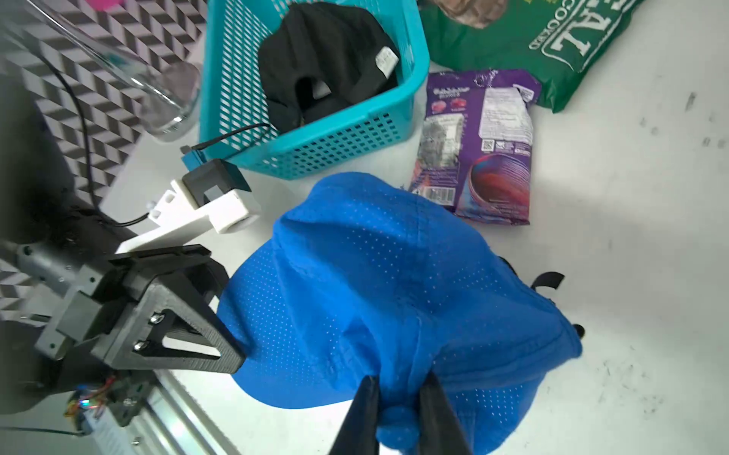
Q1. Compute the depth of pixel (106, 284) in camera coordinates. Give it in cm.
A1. 16.5 centimeters

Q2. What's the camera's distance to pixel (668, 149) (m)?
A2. 0.246 meters

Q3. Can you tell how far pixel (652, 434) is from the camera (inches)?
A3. 8.0 inches

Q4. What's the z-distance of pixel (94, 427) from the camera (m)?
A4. 0.372 meters

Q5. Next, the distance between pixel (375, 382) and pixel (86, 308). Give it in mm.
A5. 205 millimeters

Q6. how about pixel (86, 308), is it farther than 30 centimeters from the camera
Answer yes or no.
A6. no

